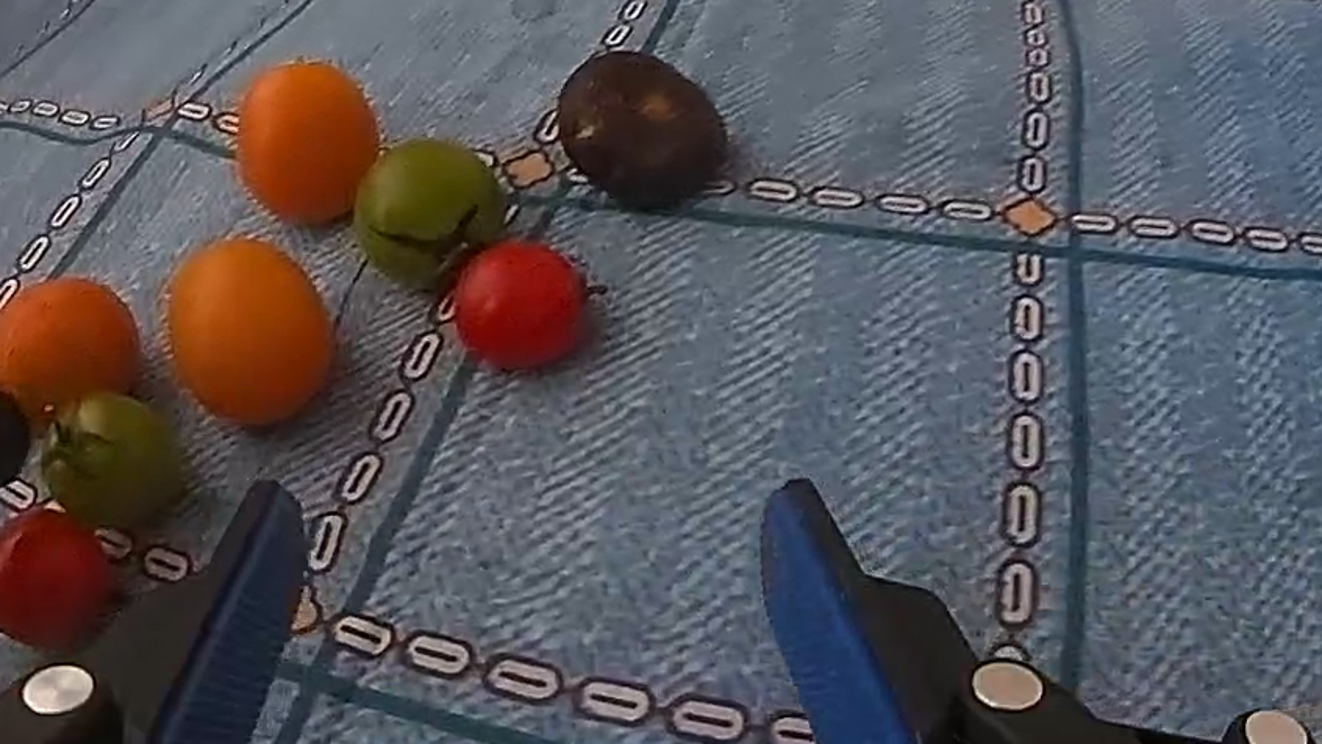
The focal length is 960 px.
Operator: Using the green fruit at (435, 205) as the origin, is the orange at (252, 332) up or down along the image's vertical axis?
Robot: down
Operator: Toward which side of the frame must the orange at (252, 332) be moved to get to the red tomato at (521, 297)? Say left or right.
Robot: right
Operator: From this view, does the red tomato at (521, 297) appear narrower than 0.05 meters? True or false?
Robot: True
